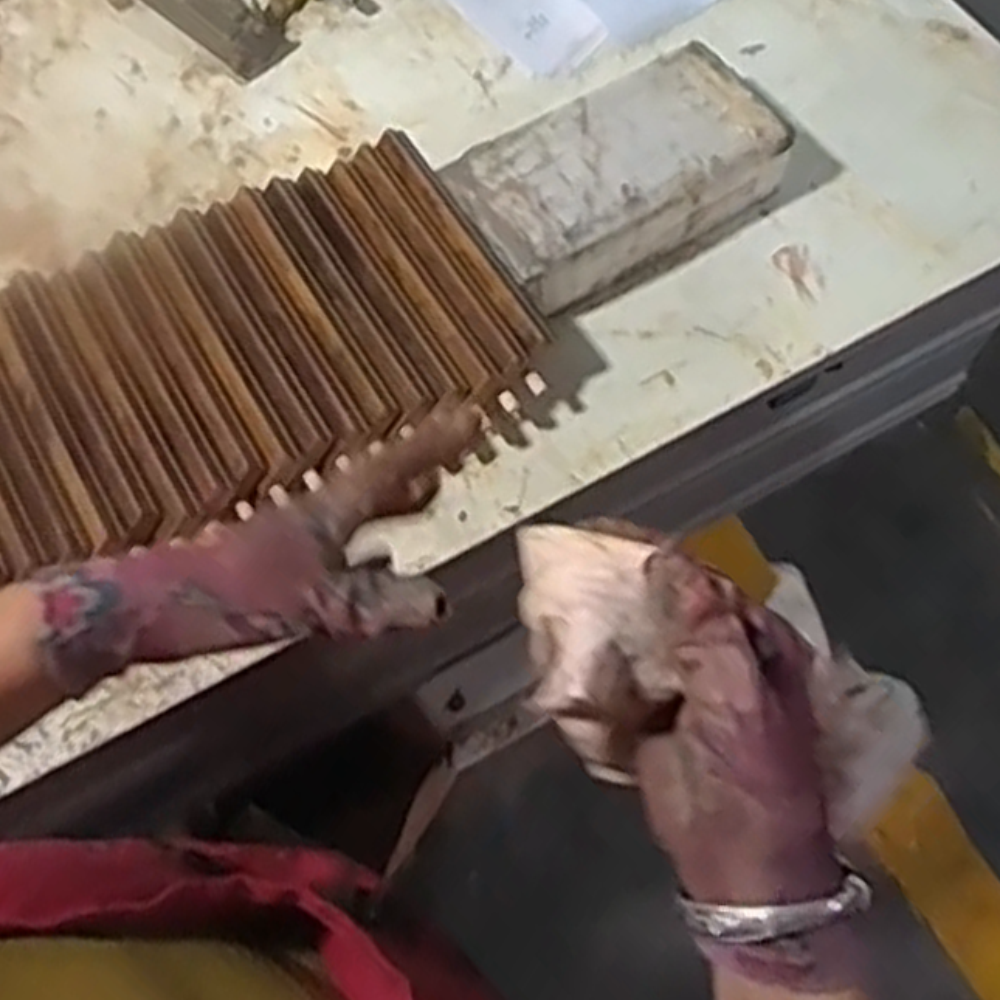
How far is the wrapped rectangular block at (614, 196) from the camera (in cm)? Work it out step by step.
Opposite edges: (495, 254), (772, 106)
Physical span ≈ 19.7 cm
Span in pixels = sqrt((772 - 495)^2 + (254 - 106)^2) = 314 px
Focal length ≈ 1170 px
Distance from the camera = focal length * physical span / span in pixels = 1170 * 19.7 / 314 = 73.4 cm
